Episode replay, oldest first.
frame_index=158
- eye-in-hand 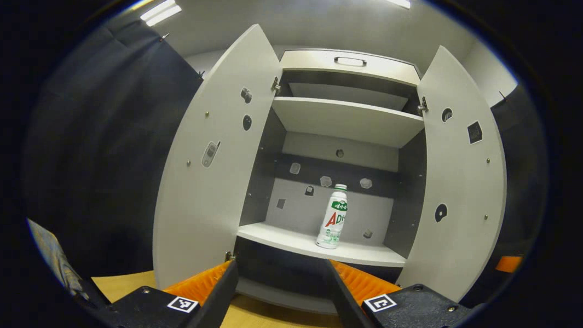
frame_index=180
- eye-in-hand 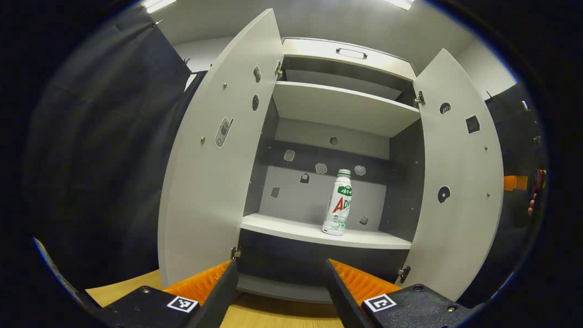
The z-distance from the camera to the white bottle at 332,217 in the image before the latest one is 16.8 in.
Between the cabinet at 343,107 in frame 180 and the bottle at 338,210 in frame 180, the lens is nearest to the bottle.
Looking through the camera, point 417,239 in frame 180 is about 12.8 in away.
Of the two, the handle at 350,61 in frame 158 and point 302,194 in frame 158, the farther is point 302,194 in frame 158.
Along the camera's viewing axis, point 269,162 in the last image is 27.1 in out.
